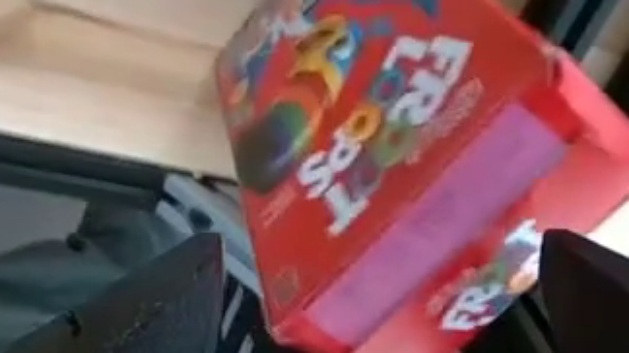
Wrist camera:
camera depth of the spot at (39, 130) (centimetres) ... 21.1
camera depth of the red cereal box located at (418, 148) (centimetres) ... 10.1
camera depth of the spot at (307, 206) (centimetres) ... 11.7
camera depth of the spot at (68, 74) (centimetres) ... 20.2
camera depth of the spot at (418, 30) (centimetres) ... 11.9
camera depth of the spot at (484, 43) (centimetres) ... 10.2
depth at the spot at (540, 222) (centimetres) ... 10.3
